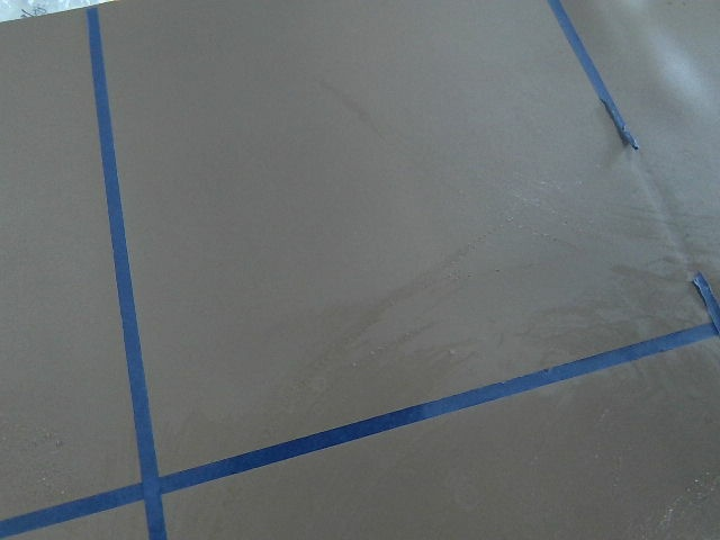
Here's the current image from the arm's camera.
From the camera's point of view, is the spot at pixel (585, 338) or the spot at pixel (666, 89) farther away? Answer in a sentence. Between the spot at pixel (666, 89) and the spot at pixel (585, 338), the more distant from the lens is the spot at pixel (666, 89).
How much distance separates the camera from the spot at pixel (109, 298)? Answer in a sentence. From where the picture was taken, the spot at pixel (109, 298) is about 36.5 cm away.
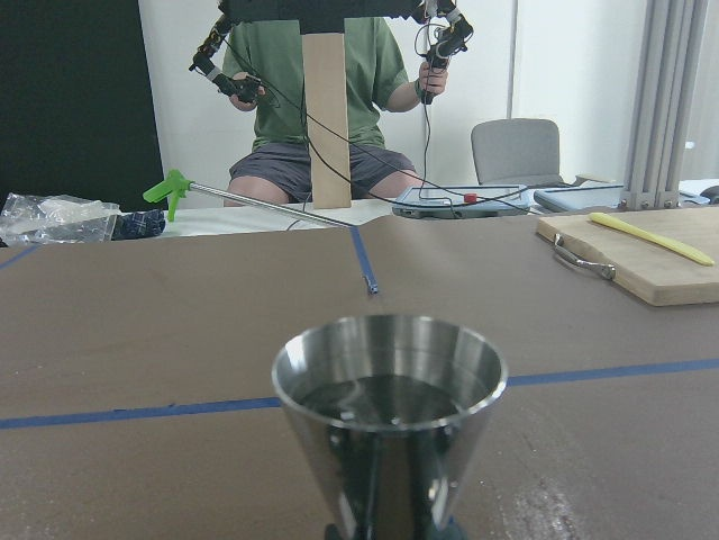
From the camera's point of view, is the spot at pixel (3, 318) or the spot at pixel (435, 407) farther away? Answer in a sentence. Between the spot at pixel (435, 407) and the spot at pixel (3, 318), the more distant from the lens is the spot at pixel (3, 318).
How much distance separates the camera from the spot at pixel (662, 509)? Answer in a sentence. From where the picture was taken, the spot at pixel (662, 509) is about 21.7 cm away.
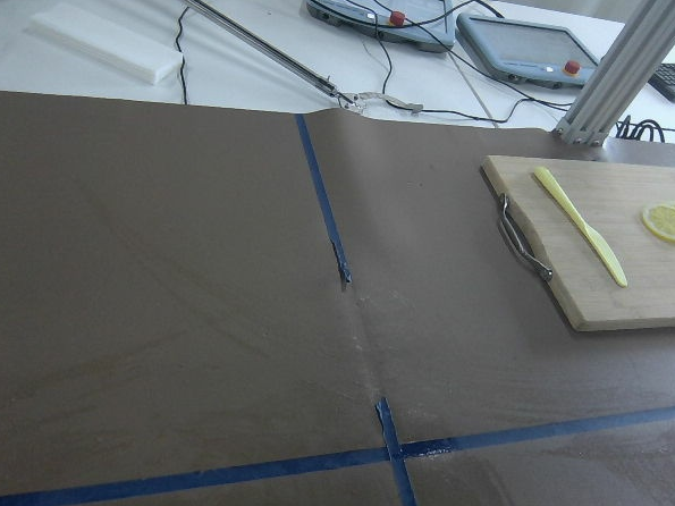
From the camera's point of view, is the spot at pixel (308, 291) or the spot at pixel (612, 243) farther away? Answer in a sentence. Between the spot at pixel (612, 243) and the spot at pixel (308, 291), the more distant from the lens is the spot at pixel (612, 243).
How much distance separates the camera from the spot at pixel (674, 99)? Answer in a sentence. From where the picture was taken, the spot at pixel (674, 99) is about 118.8 cm away.
